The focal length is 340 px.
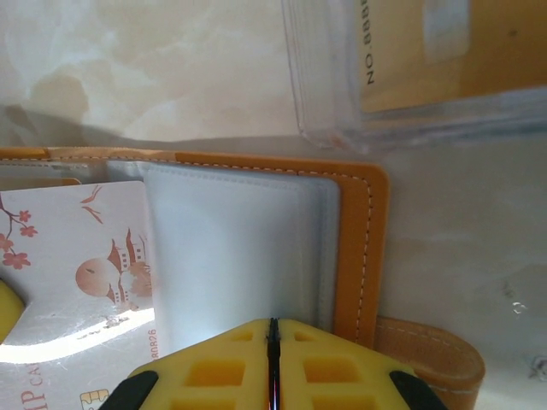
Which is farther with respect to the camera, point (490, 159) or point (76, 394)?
point (76, 394)

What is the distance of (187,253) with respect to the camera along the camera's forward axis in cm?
10.1

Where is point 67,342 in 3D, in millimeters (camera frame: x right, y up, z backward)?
(-67, -44, -108)

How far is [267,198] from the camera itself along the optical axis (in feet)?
0.283

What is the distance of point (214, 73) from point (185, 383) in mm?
73

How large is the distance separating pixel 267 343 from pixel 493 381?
5.9 cm

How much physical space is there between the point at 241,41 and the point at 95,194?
0.196 ft

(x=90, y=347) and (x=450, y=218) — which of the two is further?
(x=90, y=347)

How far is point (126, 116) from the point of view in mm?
102

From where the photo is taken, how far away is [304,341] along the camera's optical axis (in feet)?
0.252

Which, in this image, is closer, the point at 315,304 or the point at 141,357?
the point at 315,304

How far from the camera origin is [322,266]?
0.288 ft

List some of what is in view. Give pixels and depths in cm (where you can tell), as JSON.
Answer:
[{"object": "orange-yellow credit card", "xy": [427, 68], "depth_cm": 7.1}, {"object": "grey pocket leaf", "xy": [239, 256], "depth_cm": 9.4}, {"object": "clear plastic box", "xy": [325, 102]}]

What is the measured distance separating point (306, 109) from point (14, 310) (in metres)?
0.101

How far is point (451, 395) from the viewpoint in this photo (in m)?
0.086

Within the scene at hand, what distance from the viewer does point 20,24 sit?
0.106 metres

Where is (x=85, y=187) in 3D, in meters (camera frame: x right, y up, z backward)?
(-0.054, 0.006, -0.097)

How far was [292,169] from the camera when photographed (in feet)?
0.280
